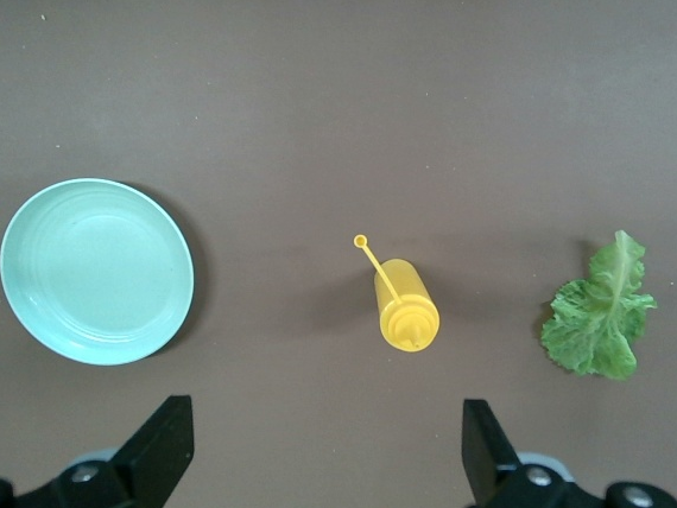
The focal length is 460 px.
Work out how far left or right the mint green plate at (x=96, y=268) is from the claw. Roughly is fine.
Left 273 millimeters.
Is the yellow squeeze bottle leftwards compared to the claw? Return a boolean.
False
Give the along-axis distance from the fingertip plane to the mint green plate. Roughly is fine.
332 millimeters.
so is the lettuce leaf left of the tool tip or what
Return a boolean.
False
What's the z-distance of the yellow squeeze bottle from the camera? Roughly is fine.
354 millimeters.
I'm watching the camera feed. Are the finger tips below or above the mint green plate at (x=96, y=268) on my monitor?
Below.
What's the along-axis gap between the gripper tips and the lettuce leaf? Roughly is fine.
318 millimeters.
